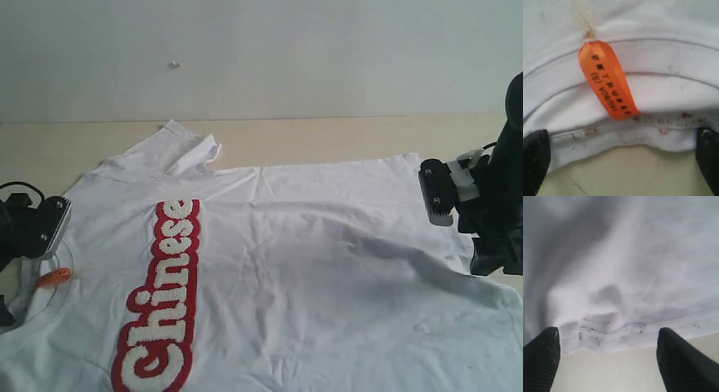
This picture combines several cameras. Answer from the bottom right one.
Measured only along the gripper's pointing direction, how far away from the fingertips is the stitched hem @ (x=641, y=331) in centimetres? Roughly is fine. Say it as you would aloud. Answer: three centimetres
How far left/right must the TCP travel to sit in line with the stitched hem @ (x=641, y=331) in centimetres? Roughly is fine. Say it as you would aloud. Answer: three centimetres right
